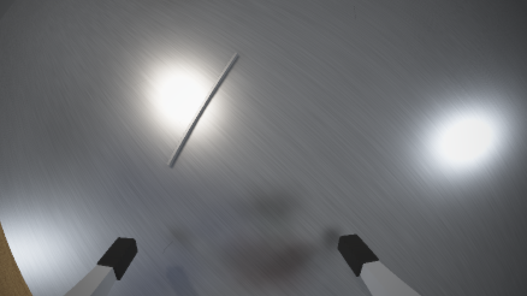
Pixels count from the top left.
Q: please estimate depth for the driver bit
a. 0.345 metres b. 0.137 metres c. 0.217 metres
A: b
Q: how far point (154, 84) from gripper fingers
a. 0.120 metres b. 0.054 metres c. 0.036 metres d. 0.080 metres
A: a
Q: What's the approach-axis offset to point (432, 40) from the fingertips?
a. 0.055 metres b. 0.108 metres
A: a
Q: from the fingertips, is point (157, 224) under 0.1 metres away
a. Yes b. No
A: a
Q: Relative to the claw's center line in the wrist camera, how far up or down is the driver bit?
a. 0.062 metres down b. 0.062 metres up
A: b
Q: Relative to the gripper's current aim, how far over and up or down is point (432, 40)?
a. 0.162 metres right, 0.133 metres down b. 0.162 metres left, 0.133 metres up c. 0.162 metres right, 0.133 metres up d. 0.162 metres left, 0.133 metres down
A: c
Q: Relative to my gripper, is the driver bit on the left or the right?
a. left b. right
A: a
